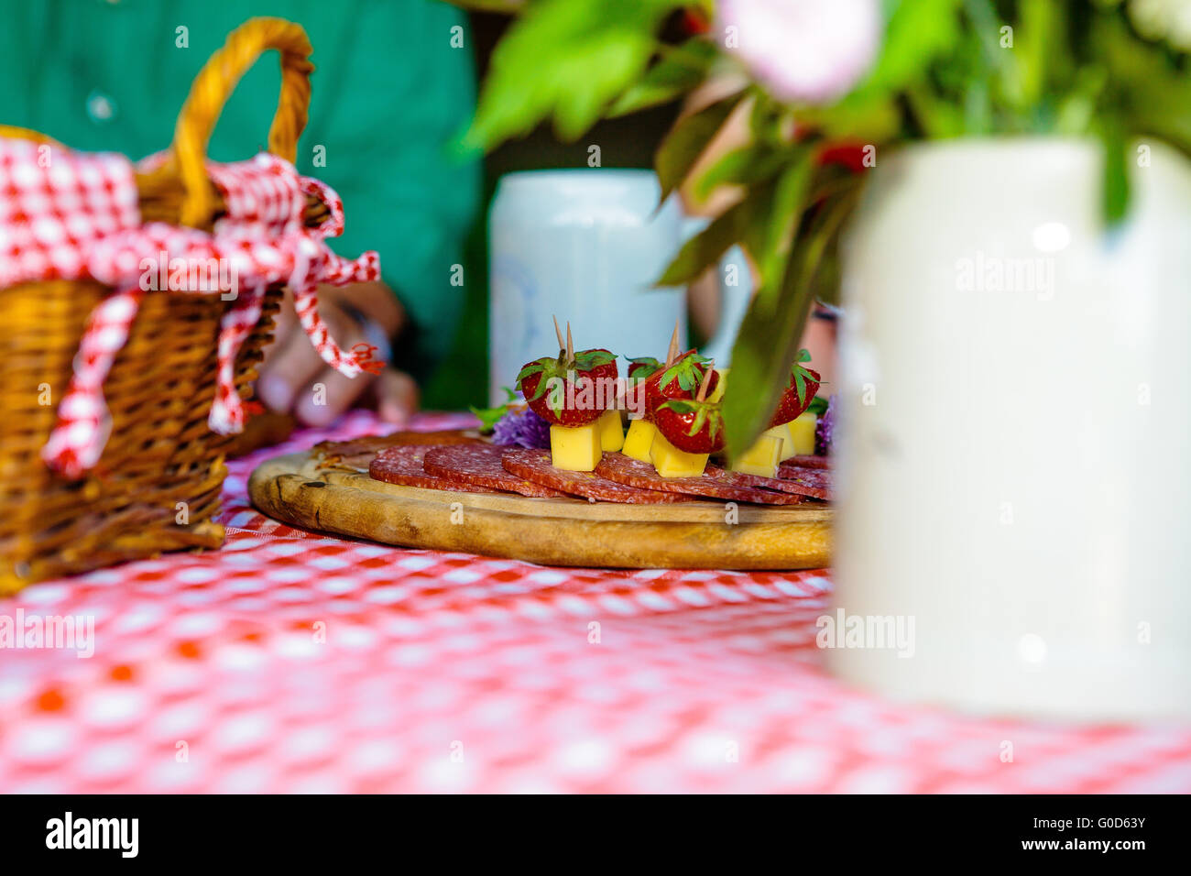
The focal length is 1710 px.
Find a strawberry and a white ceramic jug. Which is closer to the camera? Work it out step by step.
Strawberry: at (571, 387), depth ≈ 68.2 cm
White ceramic jug: at (591, 268), depth ≈ 88.9 cm
Depths: 68.2 < 88.9
Closer: strawberry
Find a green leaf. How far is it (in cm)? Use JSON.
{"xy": [778, 330], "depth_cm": 48.4}
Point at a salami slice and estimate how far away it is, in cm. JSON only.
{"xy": [689, 487], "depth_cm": 66.1}
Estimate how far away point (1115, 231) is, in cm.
44.5
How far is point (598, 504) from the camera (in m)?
0.655
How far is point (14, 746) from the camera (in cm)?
46.5
